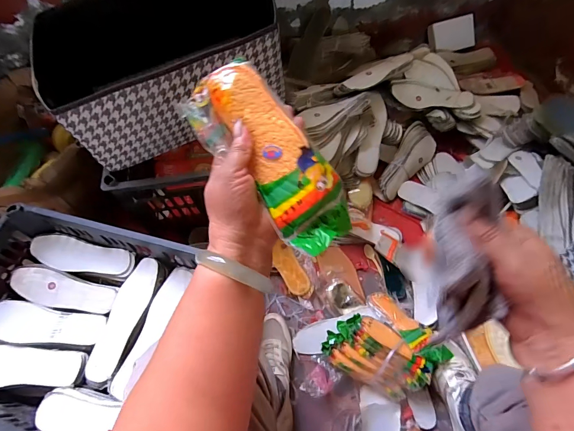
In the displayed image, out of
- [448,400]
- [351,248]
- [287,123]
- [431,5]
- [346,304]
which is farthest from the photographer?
[431,5]

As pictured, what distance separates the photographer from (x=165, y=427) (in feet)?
0.79

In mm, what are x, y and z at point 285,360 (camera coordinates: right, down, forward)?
(-3, 302, 701)

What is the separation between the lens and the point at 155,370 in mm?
260

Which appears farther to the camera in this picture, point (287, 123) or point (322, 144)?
point (322, 144)

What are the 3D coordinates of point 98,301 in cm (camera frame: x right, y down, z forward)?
(-37.6, 17.1, 67.1)

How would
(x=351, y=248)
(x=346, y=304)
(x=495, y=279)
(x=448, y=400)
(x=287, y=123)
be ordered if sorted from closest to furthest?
(x=495, y=279) < (x=287, y=123) < (x=448, y=400) < (x=346, y=304) < (x=351, y=248)

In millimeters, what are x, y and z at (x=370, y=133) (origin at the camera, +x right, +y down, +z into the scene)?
(222, -219, 899)

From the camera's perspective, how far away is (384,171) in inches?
37.12

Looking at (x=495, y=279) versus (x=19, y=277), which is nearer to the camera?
(x=495, y=279)

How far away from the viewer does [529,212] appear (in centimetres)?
73.6

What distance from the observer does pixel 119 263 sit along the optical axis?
690mm

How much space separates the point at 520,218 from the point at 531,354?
1.934 ft

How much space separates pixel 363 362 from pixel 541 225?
48.0cm

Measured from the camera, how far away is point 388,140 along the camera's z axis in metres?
0.93

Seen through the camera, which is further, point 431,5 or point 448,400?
point 431,5

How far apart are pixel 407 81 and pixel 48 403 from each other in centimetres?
108.2

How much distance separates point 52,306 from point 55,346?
0.256 feet

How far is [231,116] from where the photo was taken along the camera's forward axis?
31.8 centimetres

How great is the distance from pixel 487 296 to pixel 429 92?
831 millimetres

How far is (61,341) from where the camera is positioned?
62.4 cm

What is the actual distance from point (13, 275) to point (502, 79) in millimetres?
1391

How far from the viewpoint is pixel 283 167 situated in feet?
1.02
